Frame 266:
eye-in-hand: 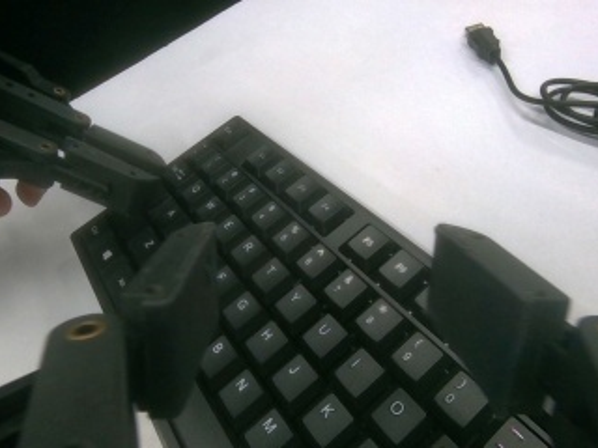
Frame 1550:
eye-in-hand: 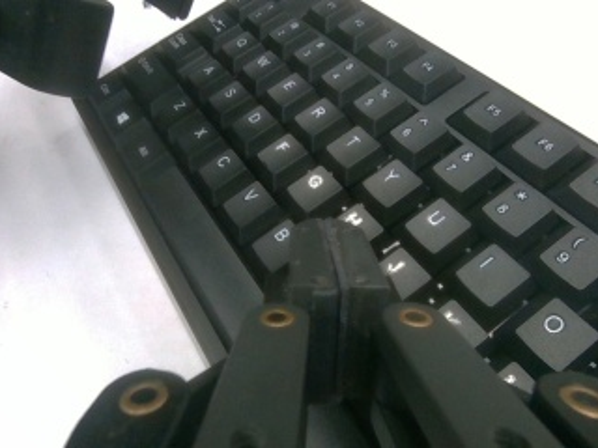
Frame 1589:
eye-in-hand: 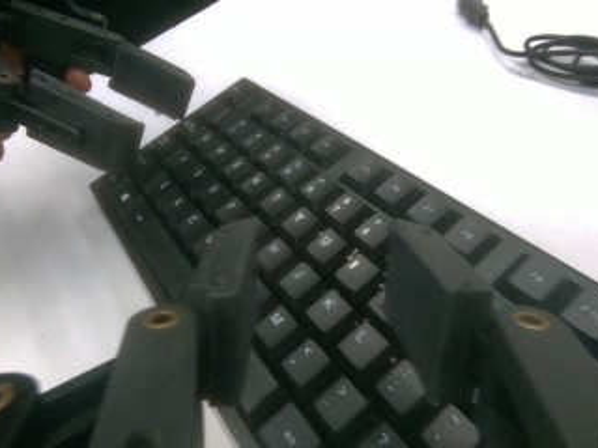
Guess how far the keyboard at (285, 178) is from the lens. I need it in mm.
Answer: 204
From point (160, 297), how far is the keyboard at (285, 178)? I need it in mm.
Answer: 83
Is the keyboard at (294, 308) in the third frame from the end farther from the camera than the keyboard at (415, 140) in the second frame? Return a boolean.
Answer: True
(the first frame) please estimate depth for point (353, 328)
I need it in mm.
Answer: 157
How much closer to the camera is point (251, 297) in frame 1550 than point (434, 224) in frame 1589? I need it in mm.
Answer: 52
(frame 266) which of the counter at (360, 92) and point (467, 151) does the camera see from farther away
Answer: counter at (360, 92)
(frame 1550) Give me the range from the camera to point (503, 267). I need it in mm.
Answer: 105
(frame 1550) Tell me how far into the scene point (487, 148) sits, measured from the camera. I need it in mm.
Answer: 126
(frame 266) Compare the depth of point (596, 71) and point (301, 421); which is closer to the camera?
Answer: point (301, 421)
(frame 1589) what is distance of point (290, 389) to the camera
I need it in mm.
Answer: 144
